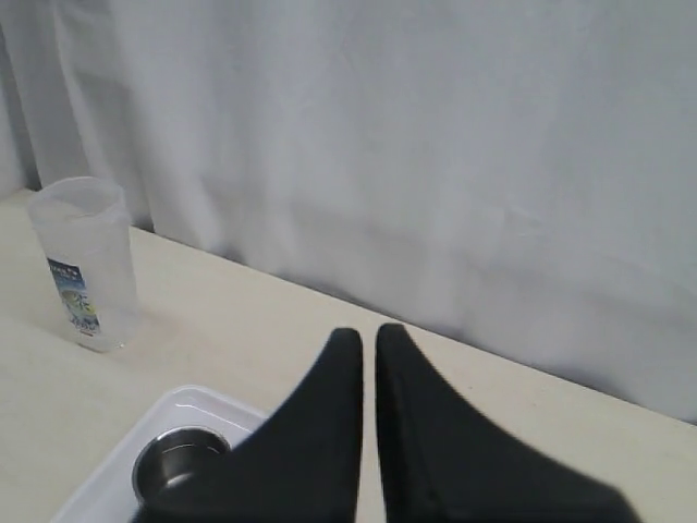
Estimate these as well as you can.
Operator: How far is it from the surface at (86, 161) over to the surface at (183, 259)?
Robot: Estimated: 18.9 centimetres.
Operator: what depth is the surface at (161, 302) at
Robot: Somewhere near 64.9 centimetres.
Operator: Depth-wise, which is further back, the surface at (386, 202) or the surface at (183, 259)?
Robot: The surface at (183, 259) is farther.
Operator: What's the range from the camera to the surface at (111, 172)?
Robot: Estimated at 72.8 centimetres.
Operator: The surface at (345, 402) — depth?
Robot: I'd estimate 8.4 centimetres.
Operator: Depth to the surface at (104, 293), please.
Robot: Maybe 54.0 centimetres.
